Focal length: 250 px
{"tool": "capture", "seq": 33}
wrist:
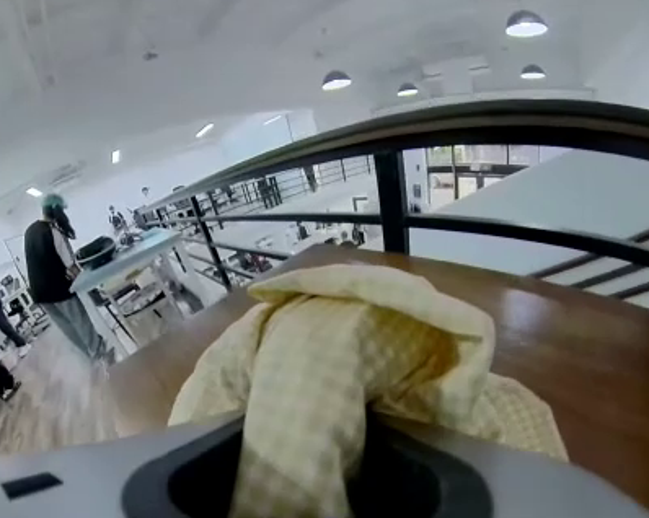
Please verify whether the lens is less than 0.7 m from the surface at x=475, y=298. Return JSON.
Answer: {"answer": true}
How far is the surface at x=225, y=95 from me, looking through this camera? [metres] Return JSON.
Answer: {"answer_m": 4.02}
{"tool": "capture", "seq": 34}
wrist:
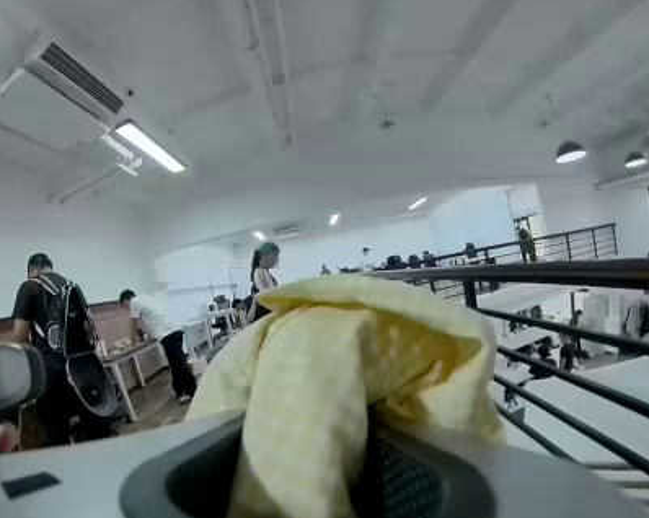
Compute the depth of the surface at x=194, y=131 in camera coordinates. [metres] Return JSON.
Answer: {"answer_m": 2.96}
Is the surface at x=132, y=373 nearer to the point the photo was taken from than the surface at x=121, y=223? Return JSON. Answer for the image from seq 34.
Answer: {"answer": true}
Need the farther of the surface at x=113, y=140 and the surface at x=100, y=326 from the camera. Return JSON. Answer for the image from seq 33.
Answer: {"answer": "surface at x=113, y=140"}
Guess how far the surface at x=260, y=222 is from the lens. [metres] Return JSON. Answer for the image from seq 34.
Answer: {"answer_m": 3.99}
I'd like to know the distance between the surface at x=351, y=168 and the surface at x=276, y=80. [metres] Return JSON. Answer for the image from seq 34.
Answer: {"answer_m": 1.88}
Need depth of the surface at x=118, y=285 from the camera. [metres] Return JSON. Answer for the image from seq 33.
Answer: {"answer_m": 1.22}
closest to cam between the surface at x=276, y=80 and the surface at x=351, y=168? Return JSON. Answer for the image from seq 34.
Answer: {"answer": "surface at x=276, y=80"}
